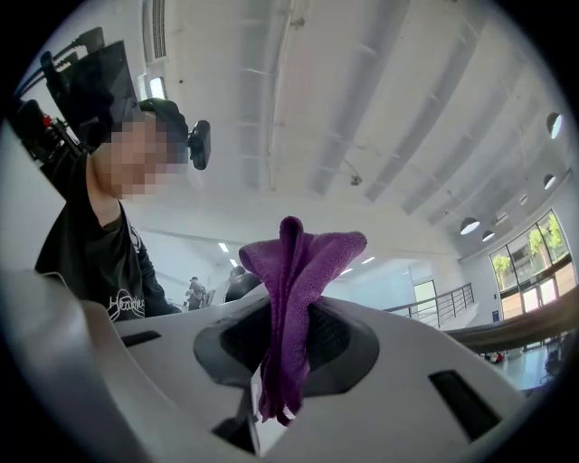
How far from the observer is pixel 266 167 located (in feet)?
8.426

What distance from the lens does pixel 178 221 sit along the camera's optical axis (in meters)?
2.573

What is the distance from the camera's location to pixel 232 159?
2.502m

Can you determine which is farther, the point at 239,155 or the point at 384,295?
the point at 384,295

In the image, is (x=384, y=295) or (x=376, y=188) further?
(x=384, y=295)

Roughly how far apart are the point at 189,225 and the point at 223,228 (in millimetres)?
781

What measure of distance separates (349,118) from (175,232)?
13.376ft

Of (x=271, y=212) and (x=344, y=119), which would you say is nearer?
(x=344, y=119)

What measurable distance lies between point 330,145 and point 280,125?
105.4 centimetres

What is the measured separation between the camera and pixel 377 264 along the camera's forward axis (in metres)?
5.626

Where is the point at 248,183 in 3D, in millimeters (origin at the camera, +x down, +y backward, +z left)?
(-1031, -2983, 938)

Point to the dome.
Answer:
(242, 285)

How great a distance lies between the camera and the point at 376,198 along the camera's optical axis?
3.389m

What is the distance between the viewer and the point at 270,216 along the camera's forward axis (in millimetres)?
2975

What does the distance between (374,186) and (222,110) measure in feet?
12.435

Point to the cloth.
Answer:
[294,298]

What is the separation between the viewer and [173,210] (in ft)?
8.666

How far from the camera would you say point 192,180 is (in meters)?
2.632

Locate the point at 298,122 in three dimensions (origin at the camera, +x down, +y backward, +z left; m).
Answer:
(-1.812, -2.005, -0.166)
